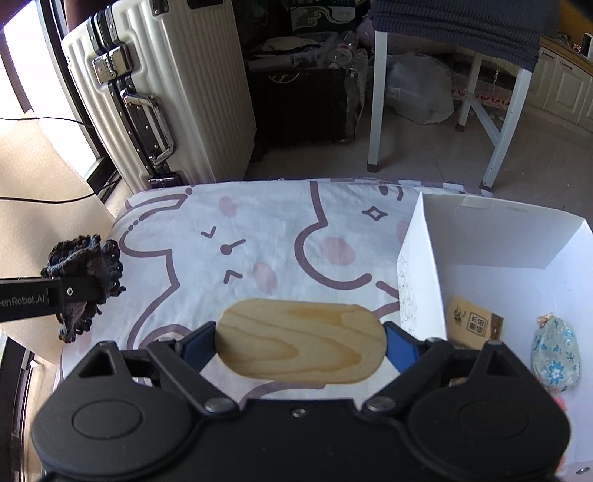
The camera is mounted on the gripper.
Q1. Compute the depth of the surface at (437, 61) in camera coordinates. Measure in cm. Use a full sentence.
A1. The range from the camera to the surface at (437, 61) is 75 cm.

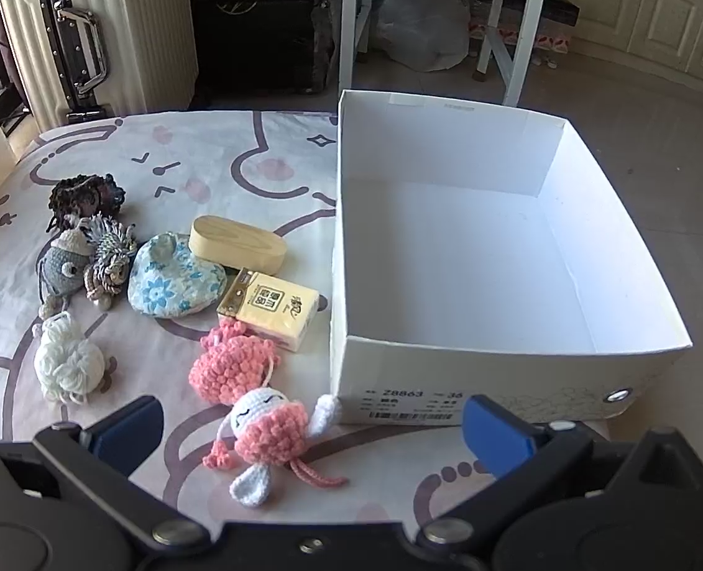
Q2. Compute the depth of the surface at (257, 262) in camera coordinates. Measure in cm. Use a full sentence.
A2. The range from the camera to the surface at (257, 262) is 42 cm.

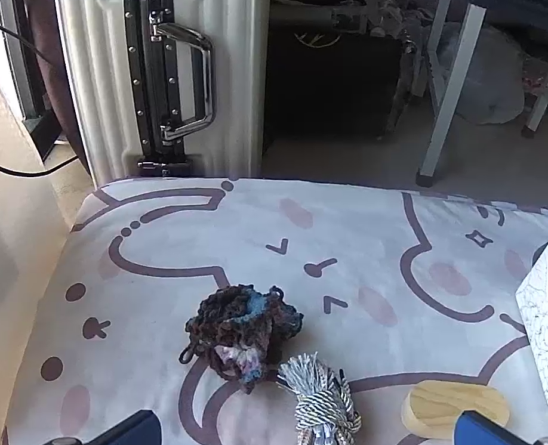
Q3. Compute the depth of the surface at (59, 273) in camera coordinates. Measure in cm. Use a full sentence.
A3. The range from the camera to the surface at (59, 273) is 44 cm.

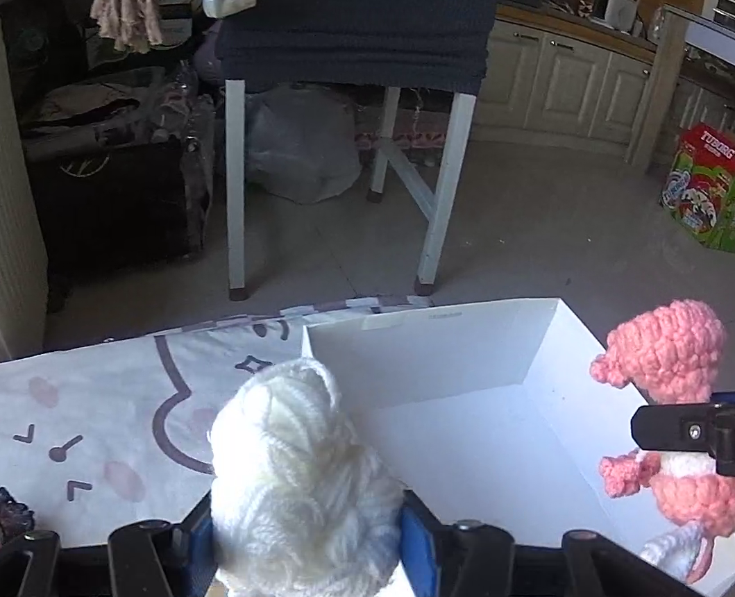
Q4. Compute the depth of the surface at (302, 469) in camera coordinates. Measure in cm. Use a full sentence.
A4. The range from the camera to the surface at (302, 469) is 11 cm.

